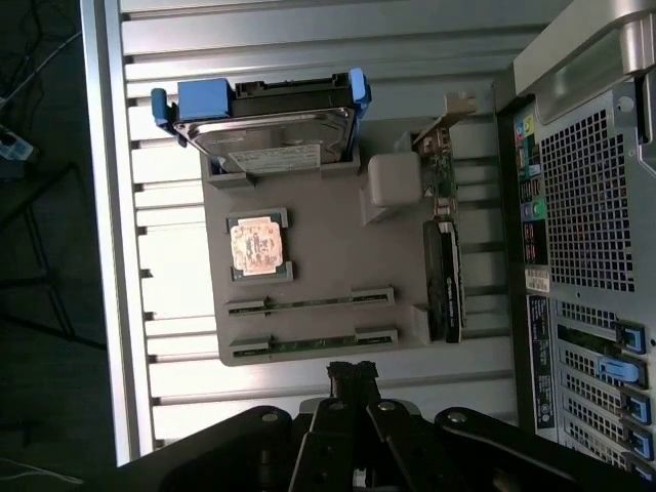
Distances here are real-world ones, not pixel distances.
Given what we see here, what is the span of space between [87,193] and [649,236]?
4.222ft

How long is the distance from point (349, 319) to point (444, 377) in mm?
103

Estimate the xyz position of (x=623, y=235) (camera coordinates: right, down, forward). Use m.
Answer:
(0.173, -0.009, 0.233)

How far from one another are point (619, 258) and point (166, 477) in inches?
10.40

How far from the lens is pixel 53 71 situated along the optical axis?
1.17m

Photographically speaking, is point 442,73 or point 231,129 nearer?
point 231,129

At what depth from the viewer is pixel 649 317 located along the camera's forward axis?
0.22 metres

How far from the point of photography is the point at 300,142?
260mm

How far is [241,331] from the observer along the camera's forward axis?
1.197ft

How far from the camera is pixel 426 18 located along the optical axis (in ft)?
1.21

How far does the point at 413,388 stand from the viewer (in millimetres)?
367

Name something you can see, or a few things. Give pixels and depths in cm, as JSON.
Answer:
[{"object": "tray", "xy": [338, 256], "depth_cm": 36.3}]

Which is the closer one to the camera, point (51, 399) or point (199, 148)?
point (199, 148)

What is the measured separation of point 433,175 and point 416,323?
12.7cm

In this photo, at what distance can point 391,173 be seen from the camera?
22.7cm

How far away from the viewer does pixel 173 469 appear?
0.08 meters

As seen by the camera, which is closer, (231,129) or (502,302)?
(231,129)

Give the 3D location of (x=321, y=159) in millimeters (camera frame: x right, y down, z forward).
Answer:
(-4, -71, 311)
